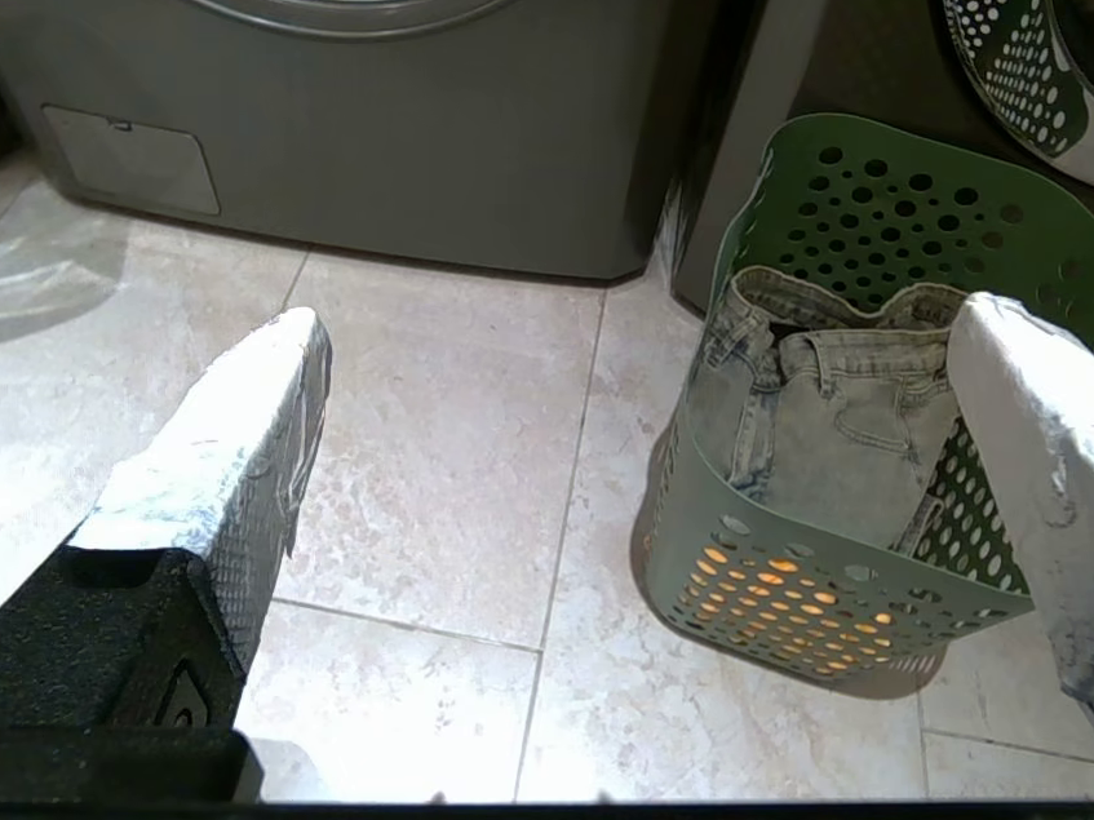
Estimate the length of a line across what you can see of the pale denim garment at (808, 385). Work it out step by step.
Physical size ≈ 24.2 cm
Endpoints: (701, 353), (951, 428)
Size in pixels = √((951 − 701)² + (428 − 353)²) = 261 px
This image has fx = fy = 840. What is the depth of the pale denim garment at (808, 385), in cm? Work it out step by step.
Distance = focal length × physical size ÷ size in pixels = 840 × 24.2 ÷ 261 = 77.9 cm
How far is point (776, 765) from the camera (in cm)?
70.6
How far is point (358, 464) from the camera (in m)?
0.819
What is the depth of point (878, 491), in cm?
71.0
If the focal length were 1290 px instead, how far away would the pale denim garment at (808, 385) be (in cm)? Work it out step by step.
Distance = focal length × physical size ÷ size in pixels = 1290 × 24.2 ÷ 261 = 119.6 cm
